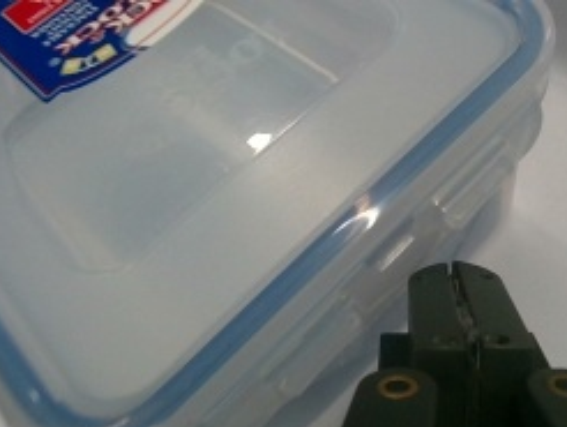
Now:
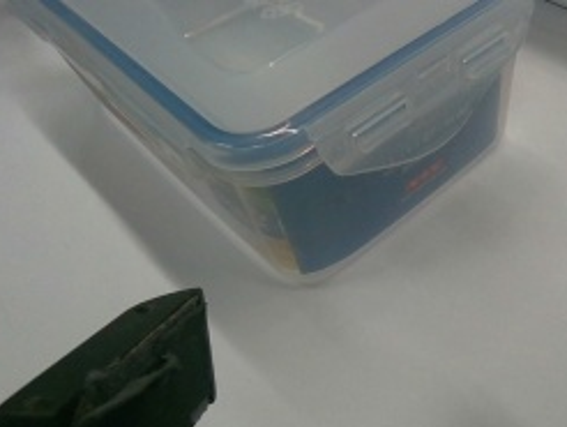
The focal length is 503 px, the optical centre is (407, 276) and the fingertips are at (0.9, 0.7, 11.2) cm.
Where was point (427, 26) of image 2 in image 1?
[380, 169]
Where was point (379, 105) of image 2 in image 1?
[311, 321]
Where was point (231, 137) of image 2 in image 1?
[74, 420]
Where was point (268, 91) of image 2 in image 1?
[132, 314]
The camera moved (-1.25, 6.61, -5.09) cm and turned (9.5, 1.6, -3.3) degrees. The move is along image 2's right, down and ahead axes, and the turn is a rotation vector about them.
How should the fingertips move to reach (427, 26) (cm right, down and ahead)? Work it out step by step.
In image 1: (380, 169)
Lens distortion: small
Without the rotation = (380, 169) rotated by (-9.5, -1.6, 3.3) degrees = (370, 252)
Disparity in y = 252 − 26 = 226 px
Pixels from centre = 252 − 276 = -24 px
Depth = (focal length × move down − pixels from centre × move ahead) / disparity = (503 × 6.61 − (-24) × (-5.09)) / 226 = (3324.83 − 122.16) / 226 = 3202.67 / 226 = 14.2 cm
Right of the camera = (x − centre x) × depth / focal length = (427 − 407) × 14.2 / 503 = 0.6 cm
Down from the camera = (y − centre y) × depth / focal length = (26 − 276) × 14.2 / 503 = -7.1 cm
Offset = (right, down, depth) − fingertips = (0.6, -7.1, 14.2) − (0.9, 0.7, 11.2) = (-0.3, -7.8, 3.0) cm
Between the fingers? no
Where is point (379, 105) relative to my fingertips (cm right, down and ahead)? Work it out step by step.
In image 1: (311, 321)
Lens distortion: small
Without the rotation = (311, 321) rotated by (-9.5, -1.6, 3.3) degrees = (288, 401)
Disparity in y = 401 − 105 = 296 px
Pixels from centre = 401 − 276 = 125 px
Depth = (focal length × move down − pixels from centre × move ahead) / disparity = (503 × 6.61 − 125 × (-5.09)) / 296 = (3324.83 − (-636.25)) / 296 = 3961.08 / 296 = 13.4 cm
Right of the camera = (x − centre x) × depth / focal length = (379 − 407) × 13.4 / 503 = -0.7 cm
Down from the camera = (y − centre y) × depth / focal length = (105 − 276) × 13.4 / 503 = -4.6 cm
Offset = (right, down, depth) − fingertips = (-0.7, -4.6, 13.4) − (0.9, 0.7, 11.2) = (-1.6, -5.3, 2.2) cm
Between the fingers? no
